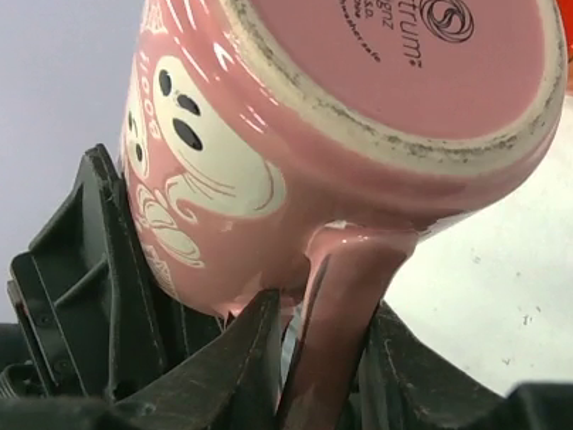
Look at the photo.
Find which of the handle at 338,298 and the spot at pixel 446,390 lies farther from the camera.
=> handle at 338,298
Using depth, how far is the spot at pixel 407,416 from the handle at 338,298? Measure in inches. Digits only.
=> 1.7
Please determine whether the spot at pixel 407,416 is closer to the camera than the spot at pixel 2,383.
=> Yes.
